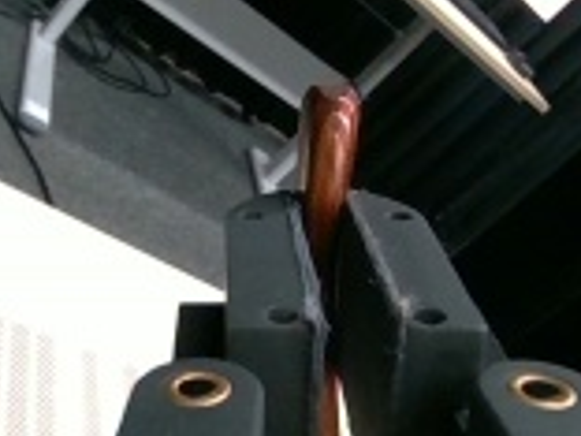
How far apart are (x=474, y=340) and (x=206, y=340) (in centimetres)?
2.8

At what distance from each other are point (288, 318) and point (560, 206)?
1.689 m

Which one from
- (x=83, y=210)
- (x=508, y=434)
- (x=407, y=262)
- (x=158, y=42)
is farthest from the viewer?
(x=158, y=42)

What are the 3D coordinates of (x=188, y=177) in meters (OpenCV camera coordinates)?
(-0.267, -0.106, 2.078)

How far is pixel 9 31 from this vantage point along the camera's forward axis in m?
1.914

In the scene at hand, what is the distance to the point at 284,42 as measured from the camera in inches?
83.75

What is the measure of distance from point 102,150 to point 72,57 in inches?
13.58

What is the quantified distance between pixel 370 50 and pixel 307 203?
2272 mm

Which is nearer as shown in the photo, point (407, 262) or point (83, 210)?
point (407, 262)

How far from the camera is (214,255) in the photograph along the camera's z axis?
190.1cm

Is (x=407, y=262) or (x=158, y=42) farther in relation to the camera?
(x=158, y=42)

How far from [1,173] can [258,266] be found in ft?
5.095

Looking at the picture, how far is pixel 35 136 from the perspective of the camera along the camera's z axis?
1.703 metres

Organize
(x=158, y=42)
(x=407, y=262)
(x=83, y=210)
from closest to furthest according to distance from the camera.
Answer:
1. (x=407, y=262)
2. (x=83, y=210)
3. (x=158, y=42)

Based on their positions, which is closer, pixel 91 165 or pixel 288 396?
pixel 288 396

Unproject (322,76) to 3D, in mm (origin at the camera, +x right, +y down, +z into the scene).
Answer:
(83, -386, 2210)

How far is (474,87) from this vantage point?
261.1 centimetres

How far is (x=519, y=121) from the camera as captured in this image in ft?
8.837

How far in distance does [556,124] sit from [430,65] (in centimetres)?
48.7

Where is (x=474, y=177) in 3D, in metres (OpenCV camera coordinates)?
(0.630, -0.142, 2.826)

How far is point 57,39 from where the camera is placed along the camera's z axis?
76.77 inches

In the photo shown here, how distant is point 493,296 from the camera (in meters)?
1.782

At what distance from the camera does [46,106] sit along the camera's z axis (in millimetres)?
1752
